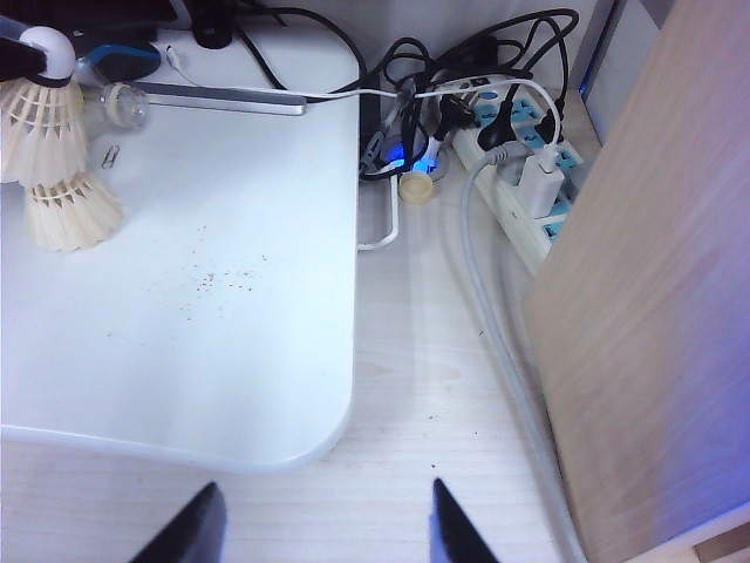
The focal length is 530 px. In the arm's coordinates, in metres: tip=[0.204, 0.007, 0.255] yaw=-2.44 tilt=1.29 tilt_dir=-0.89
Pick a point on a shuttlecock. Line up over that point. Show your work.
Shuttlecock: pixel (74, 214)
Where the gripper would land: below the picture
Gap right in the picture ≈ -0.185 m
Gap up in the picture ≈ 0.221 m
Picture right, in the arm's axes = (cos(yaw), sin(yaw)) = (cos(-2.44), sin(-2.44)) = (-0.764, -0.645)
Picture up, in the arm's axes = (-sin(yaw), cos(yaw)) = (0.645, -0.764)
Move = gap right · picture right + gap up · picture up = -0.185 · (-0.764, -0.645) + 0.221 · (0.645, -0.764) = (0.284, -0.050) m
New position = tip + move = (0.204, 0.007) + (0.284, -0.050) = (0.488, -0.043) m
Distance to move = √(0.284² + (-0.050)²) = 0.288 m
Lined up before moving (within 0.02 m)? 0.288 ≥ 0.02, so no
